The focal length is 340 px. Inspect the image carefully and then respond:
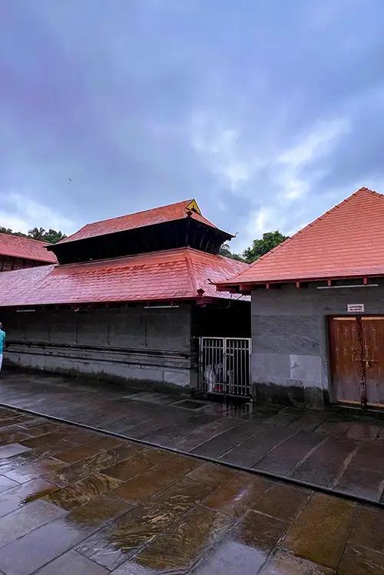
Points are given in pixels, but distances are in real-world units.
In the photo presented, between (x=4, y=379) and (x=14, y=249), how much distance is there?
543 inches

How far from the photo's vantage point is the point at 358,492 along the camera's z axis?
3506mm

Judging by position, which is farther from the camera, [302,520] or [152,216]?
[152,216]

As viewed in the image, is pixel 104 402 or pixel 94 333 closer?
pixel 104 402

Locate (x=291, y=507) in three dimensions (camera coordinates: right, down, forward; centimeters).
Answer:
(96, 212, 326)

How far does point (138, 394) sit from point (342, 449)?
16.8ft

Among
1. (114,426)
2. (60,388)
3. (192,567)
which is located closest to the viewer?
(192,567)

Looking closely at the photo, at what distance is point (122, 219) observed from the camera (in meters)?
13.5

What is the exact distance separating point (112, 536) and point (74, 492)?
37.3 inches

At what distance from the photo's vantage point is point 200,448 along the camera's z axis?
4.79m

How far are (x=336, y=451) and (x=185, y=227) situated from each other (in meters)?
7.90

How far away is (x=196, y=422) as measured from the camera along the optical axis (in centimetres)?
610

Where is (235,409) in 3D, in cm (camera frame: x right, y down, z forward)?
(90, 253, 704)

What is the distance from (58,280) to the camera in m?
12.3

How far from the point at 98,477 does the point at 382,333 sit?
564cm

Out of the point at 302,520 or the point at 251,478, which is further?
the point at 251,478

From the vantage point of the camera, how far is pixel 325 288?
6.90 meters

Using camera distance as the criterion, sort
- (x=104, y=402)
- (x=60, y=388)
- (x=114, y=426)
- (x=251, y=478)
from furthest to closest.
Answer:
(x=60, y=388)
(x=104, y=402)
(x=114, y=426)
(x=251, y=478)

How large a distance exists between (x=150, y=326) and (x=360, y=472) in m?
6.41

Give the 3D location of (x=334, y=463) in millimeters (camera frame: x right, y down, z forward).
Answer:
(1789, 2214, 4258)

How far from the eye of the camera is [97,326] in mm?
10641

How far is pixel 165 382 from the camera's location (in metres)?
8.95

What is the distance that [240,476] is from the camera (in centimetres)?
396
